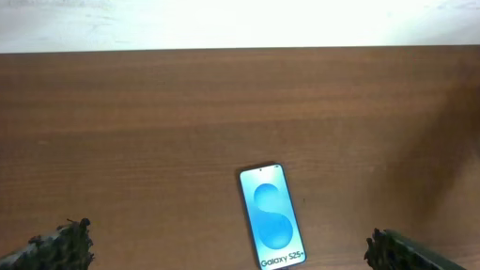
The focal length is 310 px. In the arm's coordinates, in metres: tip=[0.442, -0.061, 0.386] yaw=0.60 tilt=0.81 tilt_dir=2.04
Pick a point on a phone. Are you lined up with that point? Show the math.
Phone: at (270, 210)
Spot straight below the gripper: (202, 243)
Gap right in the image ≈ 0.105 m
Gap up in the image ≈ 0.051 m
Image right, in the arm's axes = (cos(yaw), sin(yaw)) = (cos(0.60), sin(0.60)) = (0.825, 0.565)
Image up, in the arm's axes = (-sin(yaw), cos(yaw)) = (-0.565, 0.825)
Move = gap right × image right + gap up × image up = 0.105 × (0.825, 0.565) + 0.051 × (-0.565, 0.825) = (0.058, 0.101) m
New position = tip + move = (0.442, -0.061) + (0.058, 0.101) = (0.500, 0.040) m
Distance to move = √(0.058² + 0.101²) = 0.116 m
Lined up (within 0.02 m)? 0.116 ≥ 0.02, so no
